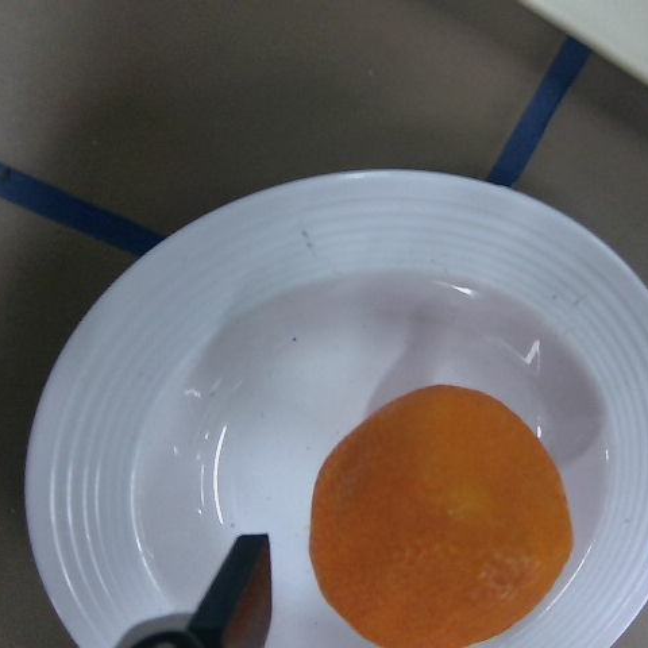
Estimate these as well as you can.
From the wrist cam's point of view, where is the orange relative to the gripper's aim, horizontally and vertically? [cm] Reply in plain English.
It needs 0.4 cm to the left and 0.4 cm up.

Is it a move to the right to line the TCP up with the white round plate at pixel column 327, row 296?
Nope.

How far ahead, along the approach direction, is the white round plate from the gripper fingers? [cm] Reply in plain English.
That'd be 3.9 cm.

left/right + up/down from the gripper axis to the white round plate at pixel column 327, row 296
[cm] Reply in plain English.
The in-plane displacement from the gripper axis to the white round plate at pixel column 327, row 296 amounts to 3.7 cm to the left and 6.3 cm up.

